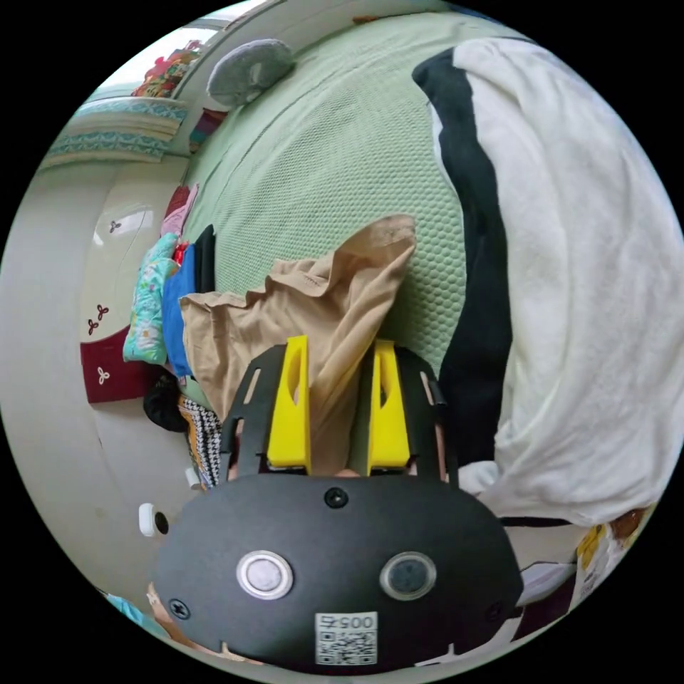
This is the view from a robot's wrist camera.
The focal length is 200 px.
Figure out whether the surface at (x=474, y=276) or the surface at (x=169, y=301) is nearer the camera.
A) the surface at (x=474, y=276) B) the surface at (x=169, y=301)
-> A
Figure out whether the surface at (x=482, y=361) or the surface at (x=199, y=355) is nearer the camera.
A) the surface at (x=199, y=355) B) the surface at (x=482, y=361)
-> B
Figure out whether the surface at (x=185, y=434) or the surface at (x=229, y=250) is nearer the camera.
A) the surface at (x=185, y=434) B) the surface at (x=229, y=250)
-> B
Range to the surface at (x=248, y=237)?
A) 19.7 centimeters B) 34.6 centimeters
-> B
